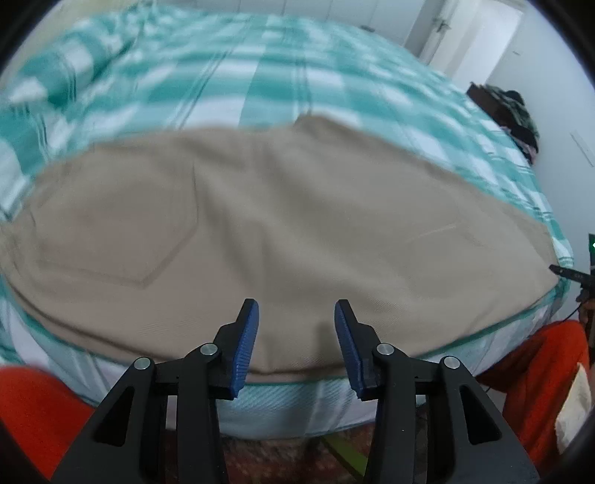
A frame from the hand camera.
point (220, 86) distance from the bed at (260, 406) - 41 centimeters
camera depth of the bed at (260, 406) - 11 centimeters
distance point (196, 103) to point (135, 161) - 15 centimeters
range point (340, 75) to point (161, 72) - 37 centimeters
